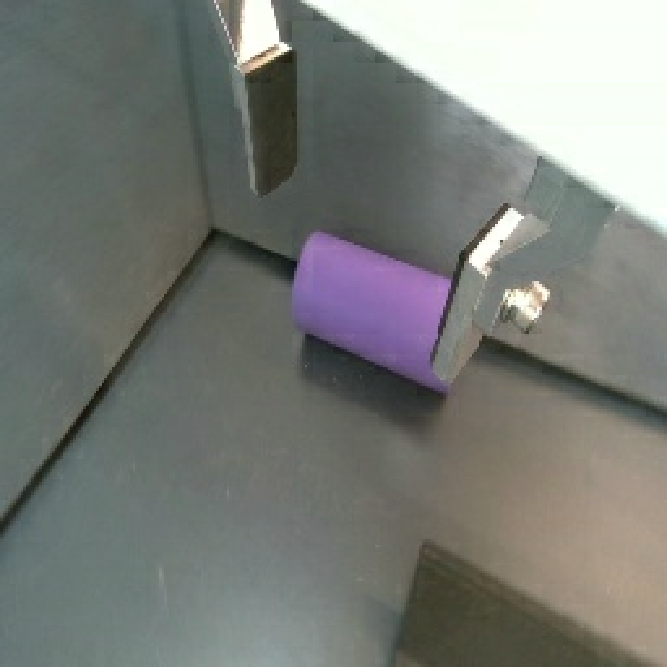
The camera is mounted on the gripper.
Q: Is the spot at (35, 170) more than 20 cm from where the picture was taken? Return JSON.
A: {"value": true}
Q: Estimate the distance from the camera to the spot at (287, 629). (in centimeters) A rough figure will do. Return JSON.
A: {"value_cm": 19}
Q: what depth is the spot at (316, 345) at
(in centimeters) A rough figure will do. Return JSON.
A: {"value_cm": 27}
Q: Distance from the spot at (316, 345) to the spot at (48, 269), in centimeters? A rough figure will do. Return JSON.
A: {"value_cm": 17}
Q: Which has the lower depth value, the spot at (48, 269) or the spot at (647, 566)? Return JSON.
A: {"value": "spot at (647, 566)"}
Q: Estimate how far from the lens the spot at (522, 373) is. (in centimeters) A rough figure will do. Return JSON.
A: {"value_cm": 26}
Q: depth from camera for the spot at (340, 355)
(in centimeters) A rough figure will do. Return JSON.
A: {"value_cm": 27}
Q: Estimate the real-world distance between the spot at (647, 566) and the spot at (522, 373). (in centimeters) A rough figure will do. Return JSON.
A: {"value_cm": 9}
